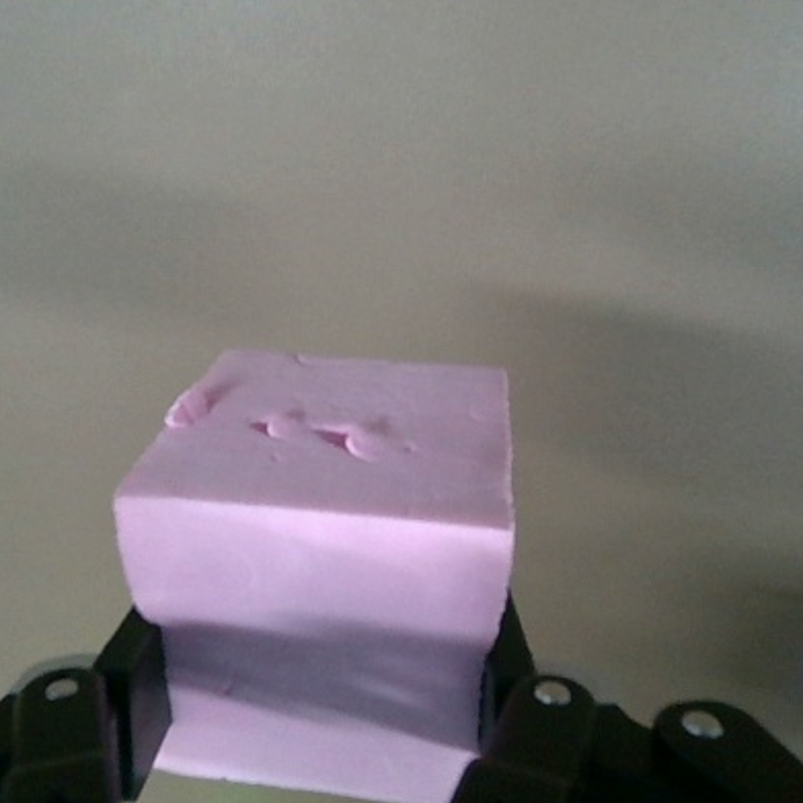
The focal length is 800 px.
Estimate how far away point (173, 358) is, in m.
0.389
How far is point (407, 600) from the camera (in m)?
0.123
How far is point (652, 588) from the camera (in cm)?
39.6
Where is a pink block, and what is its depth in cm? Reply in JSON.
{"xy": [315, 516], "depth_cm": 11.8}
